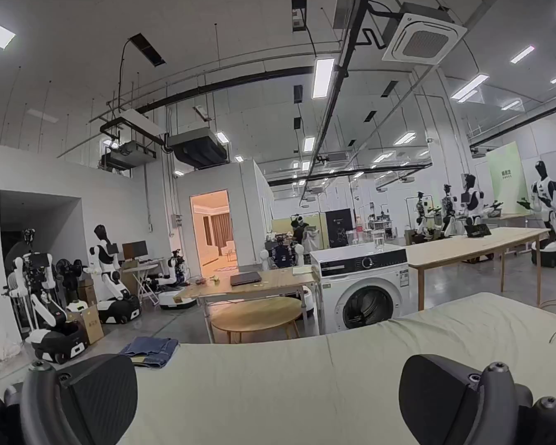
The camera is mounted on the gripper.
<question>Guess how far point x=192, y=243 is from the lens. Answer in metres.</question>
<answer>6.33</answer>
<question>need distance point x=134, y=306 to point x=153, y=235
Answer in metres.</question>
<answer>3.00</answer>
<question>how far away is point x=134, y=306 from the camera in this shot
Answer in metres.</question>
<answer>3.01</answer>
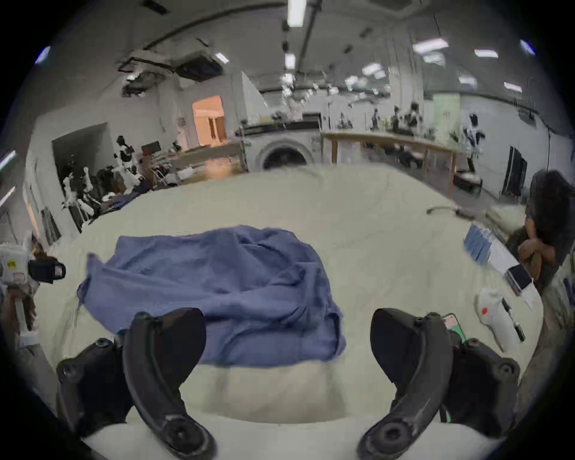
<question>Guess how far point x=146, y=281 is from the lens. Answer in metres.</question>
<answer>0.25</answer>
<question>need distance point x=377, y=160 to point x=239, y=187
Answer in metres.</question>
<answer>4.26</answer>
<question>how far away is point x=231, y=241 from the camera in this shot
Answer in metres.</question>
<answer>0.28</answer>
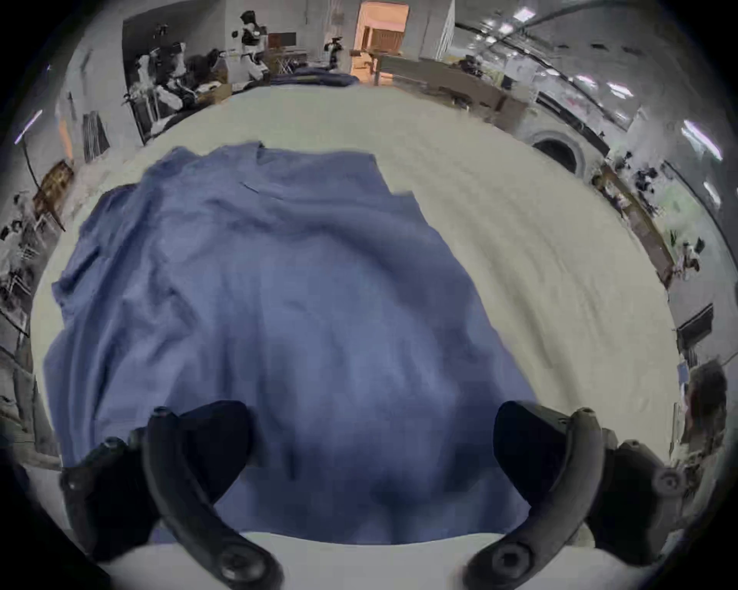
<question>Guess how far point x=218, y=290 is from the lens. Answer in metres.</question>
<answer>0.11</answer>
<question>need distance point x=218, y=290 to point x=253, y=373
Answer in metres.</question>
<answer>0.05</answer>
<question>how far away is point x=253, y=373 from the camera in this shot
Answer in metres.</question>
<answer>0.10</answer>
